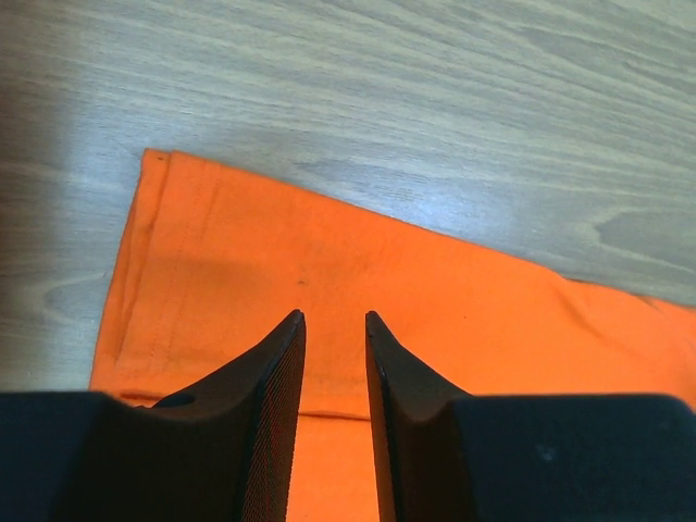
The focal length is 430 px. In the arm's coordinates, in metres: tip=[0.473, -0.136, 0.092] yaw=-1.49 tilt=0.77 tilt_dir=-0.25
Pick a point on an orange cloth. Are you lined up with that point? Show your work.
Orange cloth: at (228, 249)
Spot straight below the gripper: (298, 284)
Error right in the image ≈ -0.033 m
Error up in the image ≈ 0.019 m
Image right, in the arm's axes = (cos(yaw), sin(yaw)) = (cos(-1.49), sin(-1.49)) = (0.081, -0.997)
Image up, in the arm's axes = (-sin(yaw), cos(yaw)) = (0.997, 0.081)
Move = error right × image right + error up × image up = -0.033 × (0.081, -0.997) + 0.019 × (0.997, 0.081) = (0.016, 0.034) m
New position = tip + move = (0.473, -0.136) + (0.016, 0.034) = (0.489, -0.102) m
Length of the move = √(0.016² + 0.034²) = 0.038 m
Lined up (within 0.02 m)? 0.038 ≥ 0.02, so no
